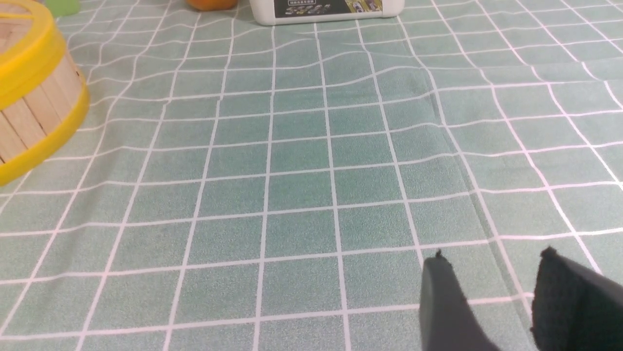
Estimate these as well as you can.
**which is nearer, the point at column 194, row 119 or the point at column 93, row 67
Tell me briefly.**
The point at column 194, row 119, I think.

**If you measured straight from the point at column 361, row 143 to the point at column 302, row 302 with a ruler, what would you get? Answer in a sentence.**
I'd say 5.8 inches.

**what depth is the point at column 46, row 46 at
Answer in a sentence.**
It's roughly 14.2 inches from the lens.

